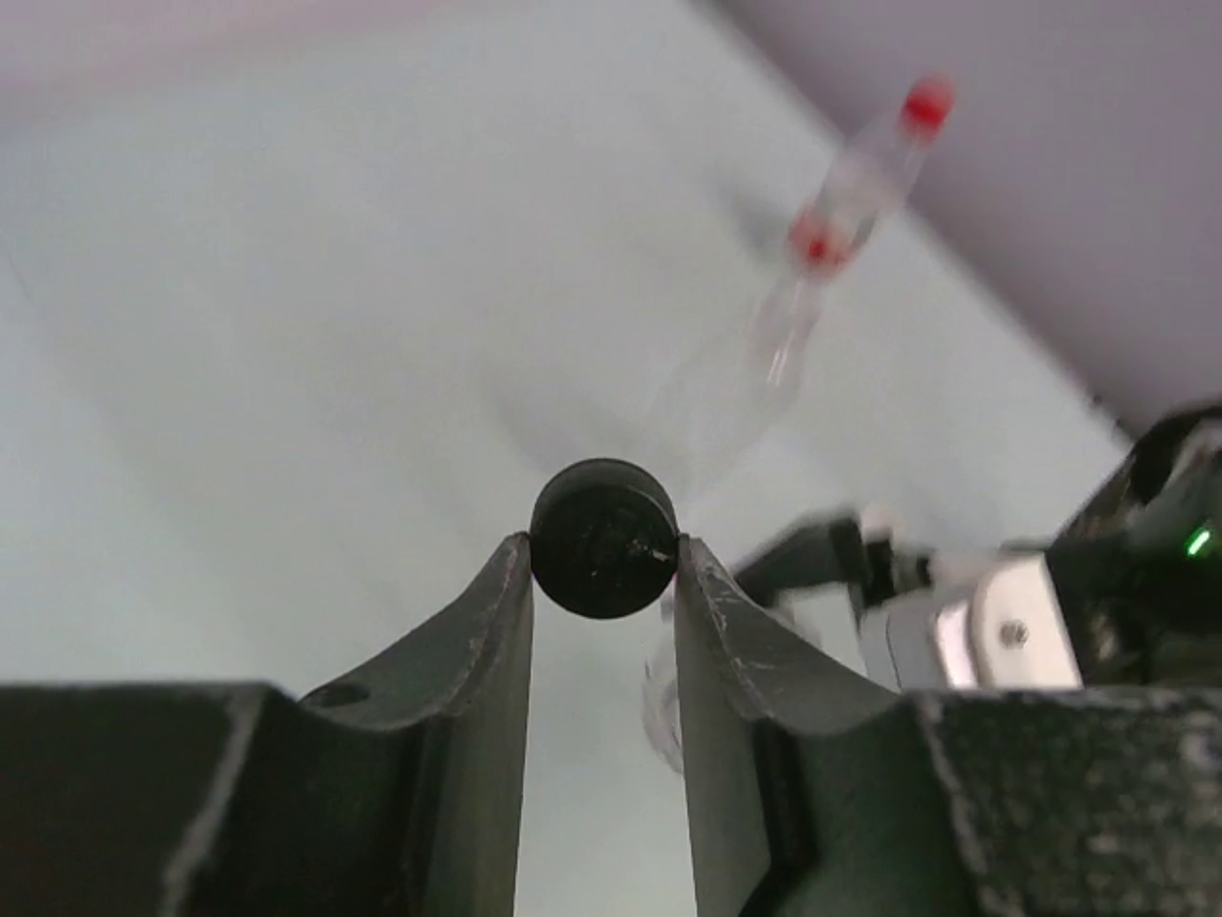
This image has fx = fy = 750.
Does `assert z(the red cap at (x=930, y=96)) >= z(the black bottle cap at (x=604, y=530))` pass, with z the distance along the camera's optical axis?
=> yes
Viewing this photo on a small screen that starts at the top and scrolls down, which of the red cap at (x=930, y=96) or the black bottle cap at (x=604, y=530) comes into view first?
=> the red cap
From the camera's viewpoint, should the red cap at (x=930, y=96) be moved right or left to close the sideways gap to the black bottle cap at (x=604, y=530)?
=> left
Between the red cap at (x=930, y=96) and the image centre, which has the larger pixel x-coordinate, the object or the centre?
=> the object
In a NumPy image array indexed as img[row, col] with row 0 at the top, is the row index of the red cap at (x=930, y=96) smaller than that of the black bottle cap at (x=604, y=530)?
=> yes
